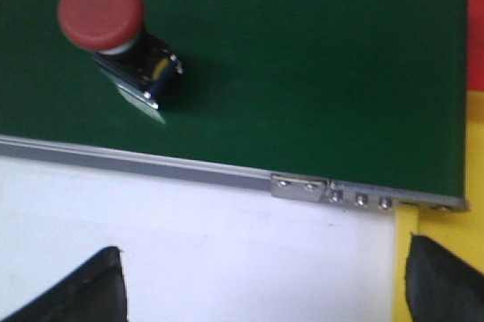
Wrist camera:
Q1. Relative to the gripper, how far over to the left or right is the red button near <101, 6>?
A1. left by 7.5 cm

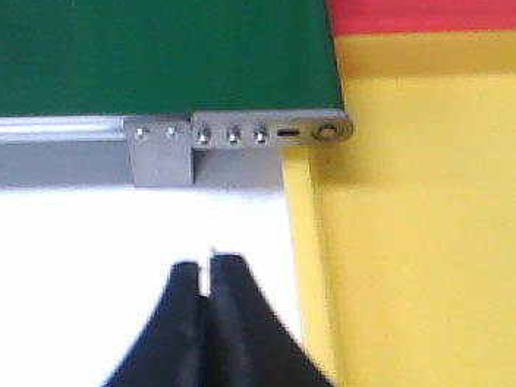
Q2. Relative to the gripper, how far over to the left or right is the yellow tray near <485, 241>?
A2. right by 14.5 cm

